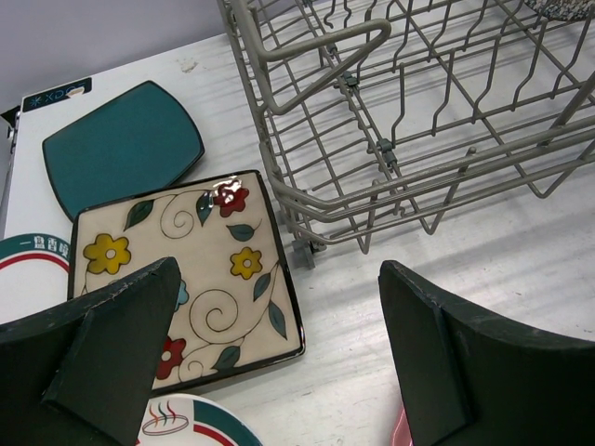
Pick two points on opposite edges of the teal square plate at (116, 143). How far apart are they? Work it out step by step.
Real size: about 18.7 cm
Opposite edges: (53, 190), (189, 116)
Size in the image = sqrt((189 - 53)^2 + (190 - 116)^2) = 155 px
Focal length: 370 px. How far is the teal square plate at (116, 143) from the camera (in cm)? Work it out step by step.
Distance = focal length * real size / size in the image = 370 * 18.7 / 155 = 44.6 cm
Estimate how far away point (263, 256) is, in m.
0.365
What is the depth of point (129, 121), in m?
0.471
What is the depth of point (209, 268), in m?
0.367
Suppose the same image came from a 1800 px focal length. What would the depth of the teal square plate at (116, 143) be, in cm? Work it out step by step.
Distance = focal length * real size / size in the image = 1800 * 18.7 / 155 = 217.2 cm
